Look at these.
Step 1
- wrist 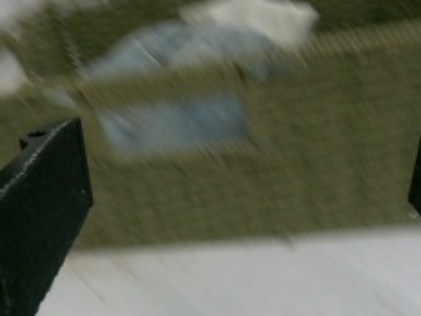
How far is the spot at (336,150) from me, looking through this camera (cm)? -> 21.4 cm.
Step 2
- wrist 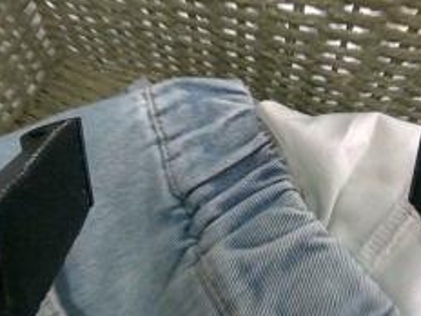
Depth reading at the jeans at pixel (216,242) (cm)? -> 22.4 cm.
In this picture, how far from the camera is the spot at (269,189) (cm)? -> 23.6 cm.
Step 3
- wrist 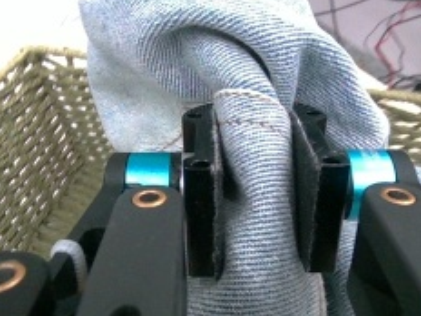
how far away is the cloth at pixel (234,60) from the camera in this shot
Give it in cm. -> 10.7 cm.
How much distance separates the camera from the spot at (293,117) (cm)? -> 10.8 cm.
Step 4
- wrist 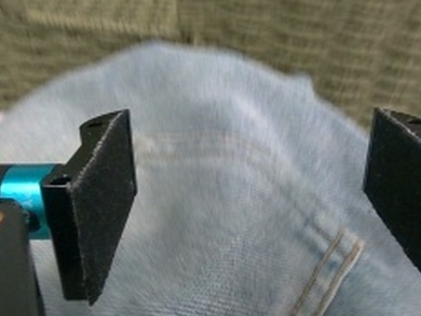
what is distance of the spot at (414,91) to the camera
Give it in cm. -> 21.2 cm.
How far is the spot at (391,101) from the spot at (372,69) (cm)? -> 2.5 cm.
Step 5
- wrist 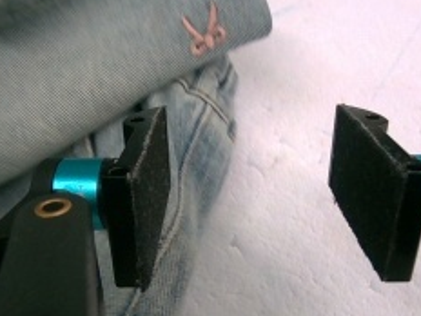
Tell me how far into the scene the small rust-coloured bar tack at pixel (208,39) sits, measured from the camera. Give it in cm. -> 16.7 cm.
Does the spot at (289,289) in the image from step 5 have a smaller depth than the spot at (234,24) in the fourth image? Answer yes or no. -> Yes.
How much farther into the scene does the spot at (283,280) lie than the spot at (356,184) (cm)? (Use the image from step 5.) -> 4.7 cm.
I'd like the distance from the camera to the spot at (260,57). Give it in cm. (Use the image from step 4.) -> 20.6 cm.
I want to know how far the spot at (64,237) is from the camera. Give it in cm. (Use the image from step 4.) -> 7.8 cm.
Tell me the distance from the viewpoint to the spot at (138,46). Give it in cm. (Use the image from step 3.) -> 11.9 cm.
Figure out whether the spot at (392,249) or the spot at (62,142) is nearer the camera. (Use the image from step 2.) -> The spot at (62,142).
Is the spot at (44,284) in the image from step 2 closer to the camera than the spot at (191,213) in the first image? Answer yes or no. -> Yes.
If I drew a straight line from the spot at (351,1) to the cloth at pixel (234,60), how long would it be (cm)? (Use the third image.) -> 189.0 cm.
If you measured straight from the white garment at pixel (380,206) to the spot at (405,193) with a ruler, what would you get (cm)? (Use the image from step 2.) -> 1.8 cm.
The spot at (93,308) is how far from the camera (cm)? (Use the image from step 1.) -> 22.3 cm.
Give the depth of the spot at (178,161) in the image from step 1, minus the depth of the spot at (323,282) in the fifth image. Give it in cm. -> 8.0 cm.
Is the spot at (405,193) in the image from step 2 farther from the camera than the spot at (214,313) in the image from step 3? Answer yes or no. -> Yes.
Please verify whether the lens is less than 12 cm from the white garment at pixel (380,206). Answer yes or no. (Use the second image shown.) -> No.
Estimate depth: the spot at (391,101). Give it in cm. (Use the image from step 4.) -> 21.8 cm.
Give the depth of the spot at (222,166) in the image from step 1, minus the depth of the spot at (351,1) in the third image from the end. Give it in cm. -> -153.3 cm.
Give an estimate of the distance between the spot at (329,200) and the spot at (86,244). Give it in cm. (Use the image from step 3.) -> 5.3 cm.
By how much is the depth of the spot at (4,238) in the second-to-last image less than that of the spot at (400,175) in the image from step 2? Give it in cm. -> 16.9 cm.
